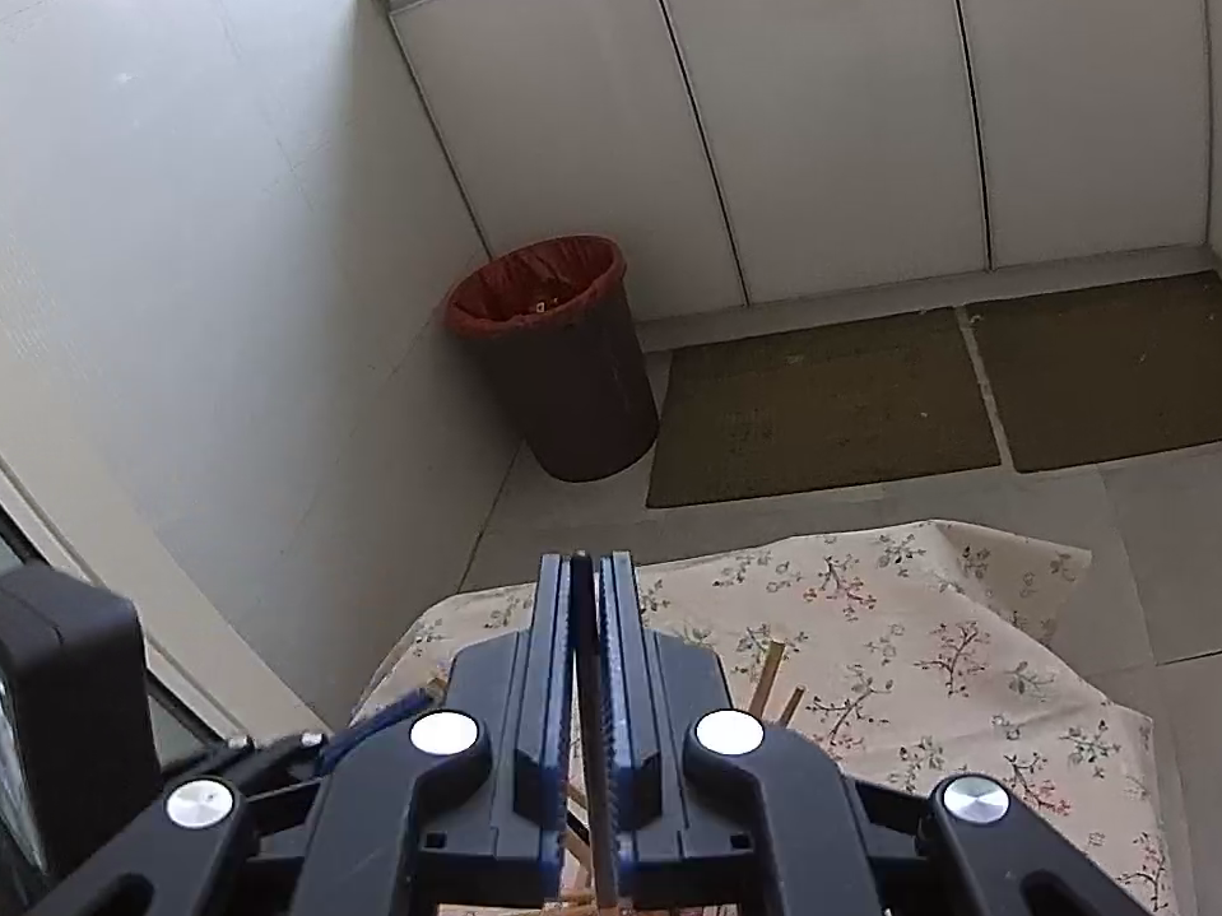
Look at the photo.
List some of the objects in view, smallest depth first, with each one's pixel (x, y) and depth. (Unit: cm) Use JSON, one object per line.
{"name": "brown trash can", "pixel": [549, 326], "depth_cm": 102.4}
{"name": "green floor mat", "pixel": [898, 396], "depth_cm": 110.6}

